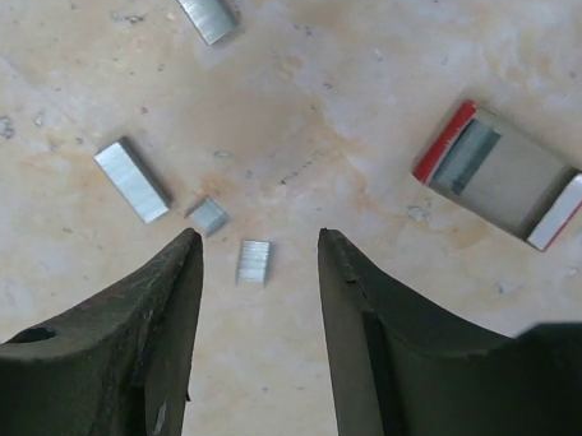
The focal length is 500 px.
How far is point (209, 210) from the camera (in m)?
0.207
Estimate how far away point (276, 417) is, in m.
0.243
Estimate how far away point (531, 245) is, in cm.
21.3
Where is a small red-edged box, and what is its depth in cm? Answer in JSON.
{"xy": [481, 165], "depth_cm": 20.4}
